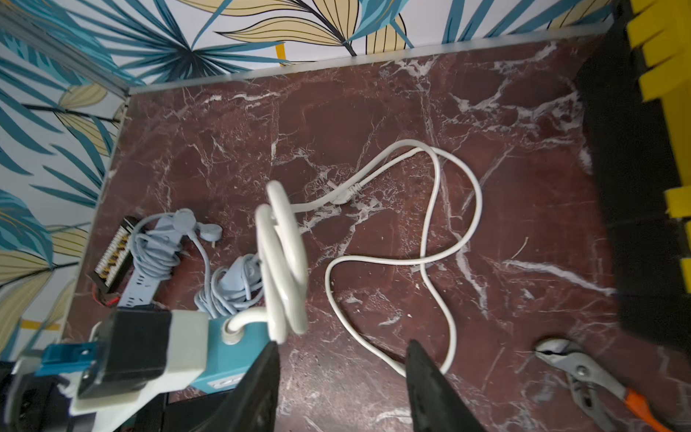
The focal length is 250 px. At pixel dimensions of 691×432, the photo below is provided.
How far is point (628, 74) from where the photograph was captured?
10.02 inches

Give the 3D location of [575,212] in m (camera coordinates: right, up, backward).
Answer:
(0.305, 0.004, -0.334)

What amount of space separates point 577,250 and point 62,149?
3.402 ft

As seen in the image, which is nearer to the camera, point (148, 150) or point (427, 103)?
point (427, 103)

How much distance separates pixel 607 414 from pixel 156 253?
0.667 meters

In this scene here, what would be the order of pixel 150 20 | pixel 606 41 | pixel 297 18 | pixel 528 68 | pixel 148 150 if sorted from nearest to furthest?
pixel 606 41
pixel 528 68
pixel 297 18
pixel 150 20
pixel 148 150

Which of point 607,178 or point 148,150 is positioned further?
point 148,150

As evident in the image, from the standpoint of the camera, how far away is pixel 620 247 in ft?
0.957

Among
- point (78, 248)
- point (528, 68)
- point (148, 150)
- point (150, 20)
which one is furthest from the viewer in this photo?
point (78, 248)

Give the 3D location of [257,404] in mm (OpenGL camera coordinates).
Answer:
(-26, -52, -74)

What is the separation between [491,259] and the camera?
1.146 feet

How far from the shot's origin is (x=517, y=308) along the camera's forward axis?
1.088 ft

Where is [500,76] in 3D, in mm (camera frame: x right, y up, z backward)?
(244, 206, -393)

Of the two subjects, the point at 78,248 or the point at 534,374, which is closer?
the point at 534,374

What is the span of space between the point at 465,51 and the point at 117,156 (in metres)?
0.807

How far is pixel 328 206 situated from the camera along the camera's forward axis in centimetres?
43.0

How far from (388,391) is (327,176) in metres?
0.320

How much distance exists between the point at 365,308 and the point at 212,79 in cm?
60.2

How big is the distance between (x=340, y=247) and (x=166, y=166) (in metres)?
0.452

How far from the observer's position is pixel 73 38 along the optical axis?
0.531 meters

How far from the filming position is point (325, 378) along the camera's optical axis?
0.377m

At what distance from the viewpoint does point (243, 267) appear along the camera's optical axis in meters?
0.391

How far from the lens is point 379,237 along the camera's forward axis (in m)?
0.396
